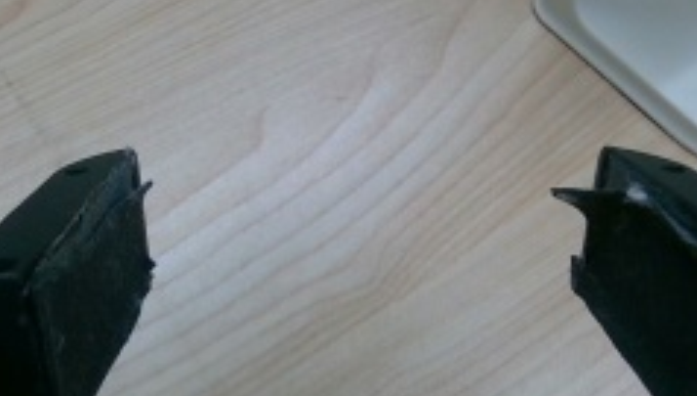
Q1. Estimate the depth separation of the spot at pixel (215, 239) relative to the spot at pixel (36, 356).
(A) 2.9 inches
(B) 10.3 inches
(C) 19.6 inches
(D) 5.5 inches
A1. D

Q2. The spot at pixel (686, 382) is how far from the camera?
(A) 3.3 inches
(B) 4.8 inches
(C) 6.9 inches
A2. A

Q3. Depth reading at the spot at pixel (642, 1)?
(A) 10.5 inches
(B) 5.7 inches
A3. A

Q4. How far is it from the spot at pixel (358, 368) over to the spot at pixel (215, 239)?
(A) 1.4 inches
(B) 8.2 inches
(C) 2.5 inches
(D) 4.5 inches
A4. C

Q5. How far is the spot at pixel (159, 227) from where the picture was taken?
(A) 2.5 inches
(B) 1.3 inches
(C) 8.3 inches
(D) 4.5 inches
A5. C

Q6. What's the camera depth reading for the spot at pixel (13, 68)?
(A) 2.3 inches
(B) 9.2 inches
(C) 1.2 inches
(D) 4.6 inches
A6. B

